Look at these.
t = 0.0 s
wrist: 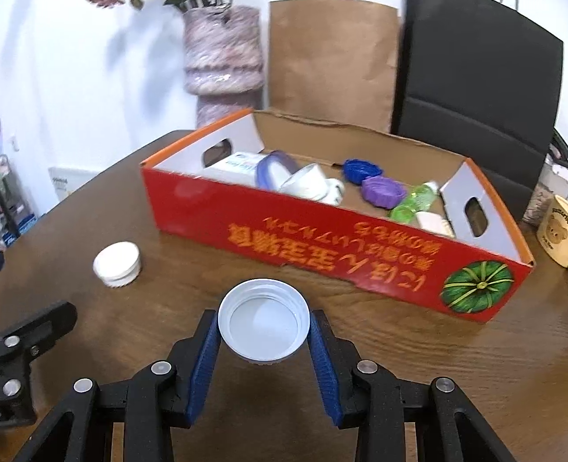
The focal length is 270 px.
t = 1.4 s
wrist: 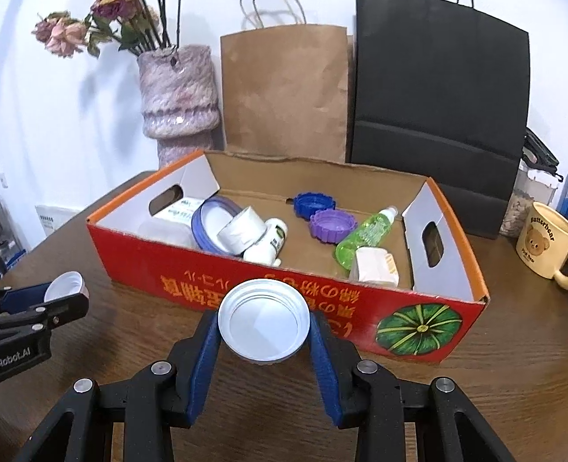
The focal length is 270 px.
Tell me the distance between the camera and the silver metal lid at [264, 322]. around 4.5 in
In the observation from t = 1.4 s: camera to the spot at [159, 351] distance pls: around 6.8 in
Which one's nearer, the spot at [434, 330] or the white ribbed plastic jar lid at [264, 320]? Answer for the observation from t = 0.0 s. the white ribbed plastic jar lid at [264, 320]
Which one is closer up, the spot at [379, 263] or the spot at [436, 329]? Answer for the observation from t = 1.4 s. the spot at [436, 329]
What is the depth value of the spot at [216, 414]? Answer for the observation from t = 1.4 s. around 5.4 in
